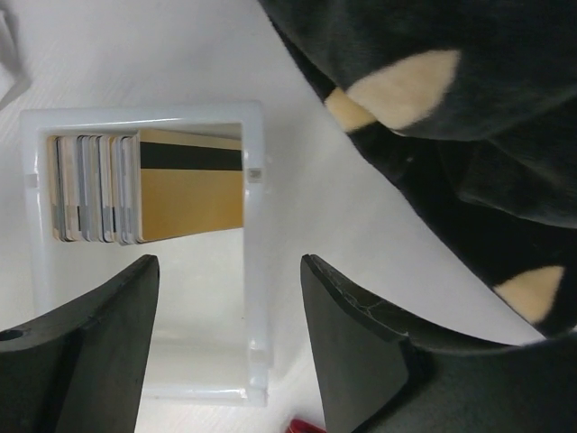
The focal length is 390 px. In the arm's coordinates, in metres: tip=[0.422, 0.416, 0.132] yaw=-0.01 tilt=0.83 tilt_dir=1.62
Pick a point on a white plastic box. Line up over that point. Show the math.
White plastic box: pixel (254, 225)
Where the gripper would land: (240, 232)
Gap right in the image ≈ 0.009 m
Gap up in the image ≈ 0.010 m
Image right, in the arm's axes = (cos(yaw), sin(yaw)) = (cos(-0.01), sin(-0.01)) = (1.000, -0.010)
Image up, in the arm's axes = (-sin(yaw), cos(yaw)) = (0.010, 1.000)
Move = gap right × image right + gap up × image up = 0.009 × (1.000, -0.010) + 0.010 × (0.010, 1.000) = (0.009, 0.010) m
New position = tip + move = (0.422, 0.416) + (0.009, 0.010) = (0.431, 0.426) m
Distance to move = √(0.009² + 0.010²) = 0.013 m
Lined up to begin with (within 0.02 m)? 0.013 < 0.02, so yes
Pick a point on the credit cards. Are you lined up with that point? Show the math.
Credit cards: pixel (123, 188)
Where the gripper would land: (240, 232)
Gap right in the image ≈ -0.055 m
Gap up in the image ≈ 0.028 m
Image right, in the arm's axes = (cos(yaw), sin(yaw)) = (cos(-0.01), sin(-0.01)) = (1.000, -0.010)
Image up, in the arm's axes = (-sin(yaw), cos(yaw)) = (0.010, 1.000)
Move = gap right × image right + gap up × image up = -0.055 × (1.000, -0.010) + 0.028 × (0.010, 1.000) = (-0.055, 0.029) m
New position = tip + move = (0.422, 0.416) + (-0.055, 0.029) = (0.367, 0.445) m
Distance to move = √((-0.055)² + 0.029²) = 0.062 m
Lined up (within 0.02 m)? 0.062 ≥ 0.02, so no
